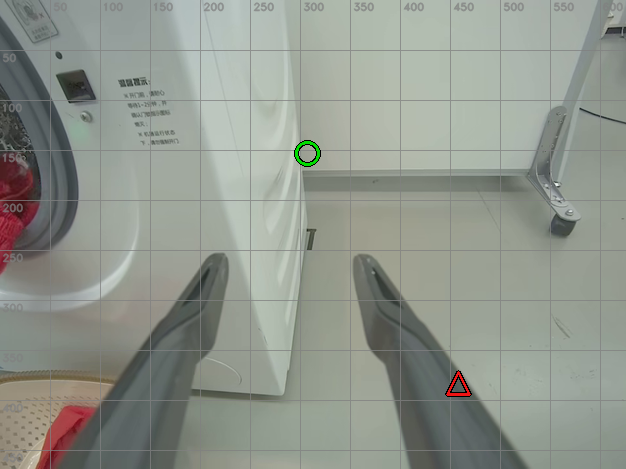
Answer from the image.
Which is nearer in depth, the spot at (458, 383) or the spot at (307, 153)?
The spot at (458, 383)
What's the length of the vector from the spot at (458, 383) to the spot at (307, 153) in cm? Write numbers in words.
Eighty-one centimetres
